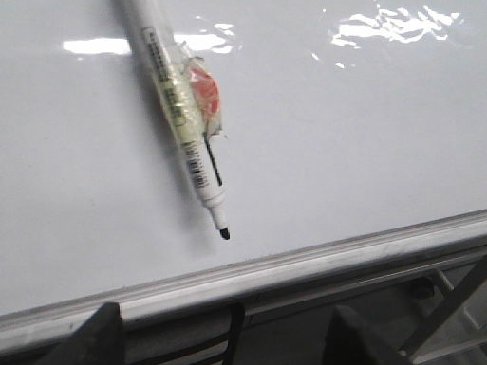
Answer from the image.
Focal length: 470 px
| the pen forward distance from tips along the approach axis | 0.132 m |
| the pen left or right of hand | left |
| the pen vertical misalignment, end effector frame | 0.045 m up |
